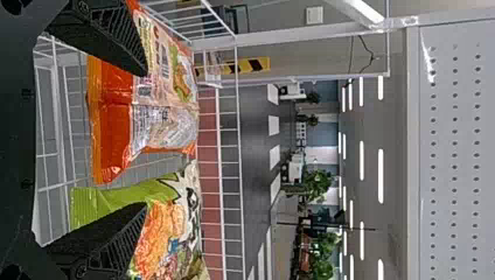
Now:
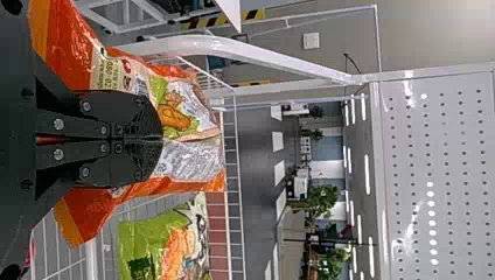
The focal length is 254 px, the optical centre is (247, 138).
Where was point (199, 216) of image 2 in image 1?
[190, 190]
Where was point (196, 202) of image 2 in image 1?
[187, 173]
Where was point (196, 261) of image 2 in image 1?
[186, 244]
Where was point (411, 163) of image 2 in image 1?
[453, 130]
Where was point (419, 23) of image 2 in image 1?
out of view
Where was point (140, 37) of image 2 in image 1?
hidden
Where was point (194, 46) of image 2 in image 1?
out of view
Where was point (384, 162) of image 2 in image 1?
[420, 128]
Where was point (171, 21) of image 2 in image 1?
out of view
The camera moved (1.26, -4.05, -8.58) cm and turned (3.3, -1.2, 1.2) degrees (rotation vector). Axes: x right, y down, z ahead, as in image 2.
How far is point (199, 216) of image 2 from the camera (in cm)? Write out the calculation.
In image 1: (190, 190)
Lens distortion: small
Corrected for the turn = (190, 190) rotated by (-3.3, 1.2, -1.2) degrees = (196, 206)
Disparity in y = 206 − 216 = -10 px
Pixels from centre = 206 − 138 = 68 px
Depth = (focal length × move down − pixels from centre × move ahead) / disparity = (254 × (-4.05) − 68 × (-8.58)) / (-10) = (-1028.7 − (-583.44)) / (-10) = -445.26 / (-10) = 44.5 cm
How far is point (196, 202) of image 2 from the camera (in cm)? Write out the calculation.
In image 1: (187, 173)
Lens distortion: small
Corrected for the turn = (187, 173) rotated by (-3.3, 1.2, -1.2) degrees = (193, 189)
Disparity in y = 189 − 202 = -13 px
Pixels from centre = 189 − 138 = 51 px
Depth = (focal length × move down − pixels from centre × move ahead) / disparity = (254 × (-4.05) − 51 × (-8.58)) / (-13) = (-1028.7 − (-437.58)) / (-13) = -591.12 / (-13) = 45.5 cm
